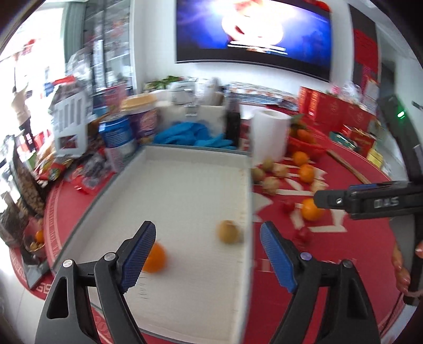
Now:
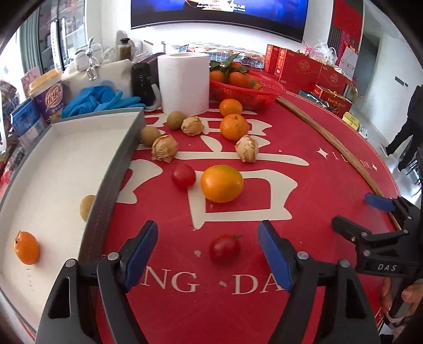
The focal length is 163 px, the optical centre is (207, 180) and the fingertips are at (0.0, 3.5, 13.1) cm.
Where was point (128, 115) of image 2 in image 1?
[236, 156]
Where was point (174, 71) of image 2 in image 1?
[268, 128]
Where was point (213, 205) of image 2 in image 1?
[306, 223]
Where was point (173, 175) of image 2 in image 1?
[285, 205]
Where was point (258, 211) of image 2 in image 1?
[329, 226]
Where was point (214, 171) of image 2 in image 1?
[310, 204]
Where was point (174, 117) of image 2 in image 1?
[269, 163]
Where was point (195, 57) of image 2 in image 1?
[283, 119]
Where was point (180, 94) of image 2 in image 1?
[270, 146]
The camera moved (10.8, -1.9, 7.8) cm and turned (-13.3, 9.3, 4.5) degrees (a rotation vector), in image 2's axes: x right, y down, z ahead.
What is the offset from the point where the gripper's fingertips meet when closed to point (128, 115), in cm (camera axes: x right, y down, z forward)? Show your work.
In image 1: (236, 156)
Lens distortion: too large to triangulate
Estimated depth ≈ 18.7 cm
Right of the camera ≈ -10.7 cm
Down from the camera ≈ -8.7 cm
Offset = (right, down, depth) - fingertips = (-10.7, -8.7, 18.7) - (0.0, 3.5, 13.1) = (-10.7, -12.2, 5.6) cm
If I closed now, would that point be between the fingertips? no
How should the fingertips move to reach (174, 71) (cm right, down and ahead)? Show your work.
In image 1: (268, 128)
Lens distortion: too large to triangulate
Estimated depth ≈ 18.4 cm
Right of the camera ≈ -4.6 cm
Down from the camera ≈ -15.0 cm
Offset = (right, down, depth) - fingertips = (-4.6, -15.0, 18.4) - (0.0, 3.5, 13.1) = (-4.6, -18.5, 5.3) cm
If I closed now, would that point be between the fingertips? no
